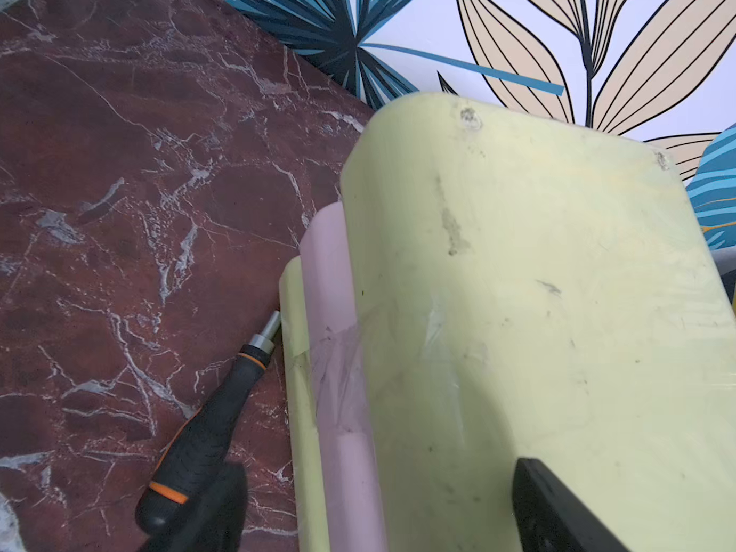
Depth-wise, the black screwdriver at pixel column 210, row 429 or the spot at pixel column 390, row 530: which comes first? the spot at pixel column 390, row 530
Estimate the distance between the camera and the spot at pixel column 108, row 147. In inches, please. 12.0 inches
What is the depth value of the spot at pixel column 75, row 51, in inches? 12.6 inches
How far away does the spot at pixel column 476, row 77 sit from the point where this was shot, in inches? 15.0 inches
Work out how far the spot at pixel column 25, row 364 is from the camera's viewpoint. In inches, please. 9.5 inches
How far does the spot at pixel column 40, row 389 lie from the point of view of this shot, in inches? 9.5 inches
